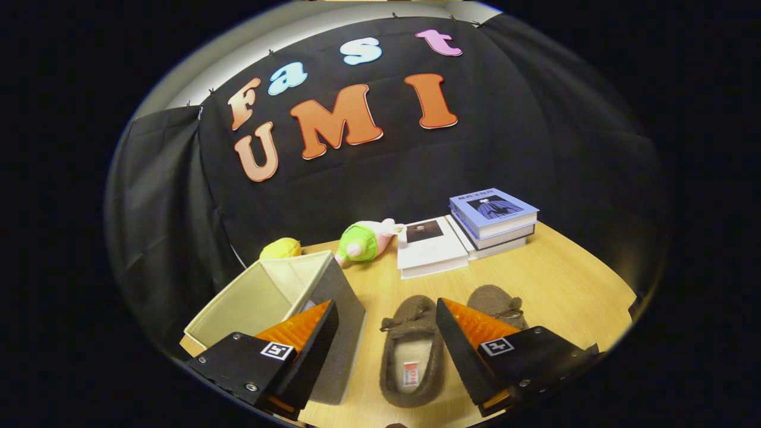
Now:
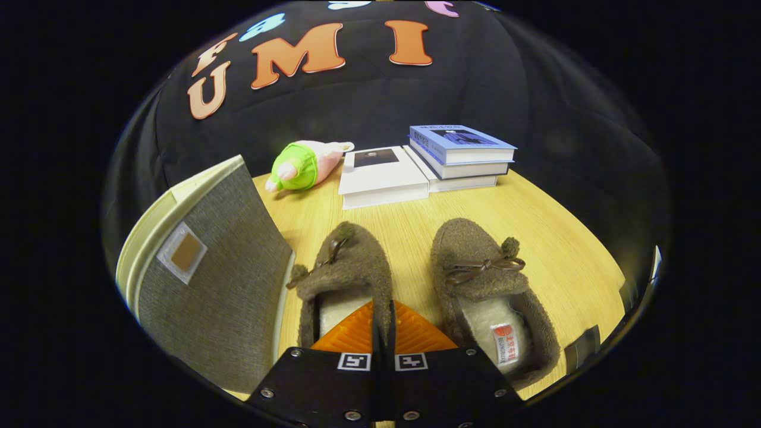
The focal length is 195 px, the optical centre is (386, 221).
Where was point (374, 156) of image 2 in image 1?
[422, 229]
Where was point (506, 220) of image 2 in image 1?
[530, 276]
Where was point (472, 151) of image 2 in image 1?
[500, 224]
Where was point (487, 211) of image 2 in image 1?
[515, 271]
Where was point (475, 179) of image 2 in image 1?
[507, 243]
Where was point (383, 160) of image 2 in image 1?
[430, 234]
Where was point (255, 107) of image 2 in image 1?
[310, 177]
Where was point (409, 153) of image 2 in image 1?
[452, 223]
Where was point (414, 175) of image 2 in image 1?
[456, 249]
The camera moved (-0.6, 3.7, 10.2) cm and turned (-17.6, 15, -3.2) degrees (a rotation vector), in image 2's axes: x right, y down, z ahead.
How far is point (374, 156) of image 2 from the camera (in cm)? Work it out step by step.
Match in image 1: (422, 229)
Lens distortion: too large to triangulate
Depth ≈ 48.3 cm
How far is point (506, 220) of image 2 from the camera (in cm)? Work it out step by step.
Match in image 1: (530, 276)
Lens distortion: too large to triangulate
Depth ≈ 27.7 cm
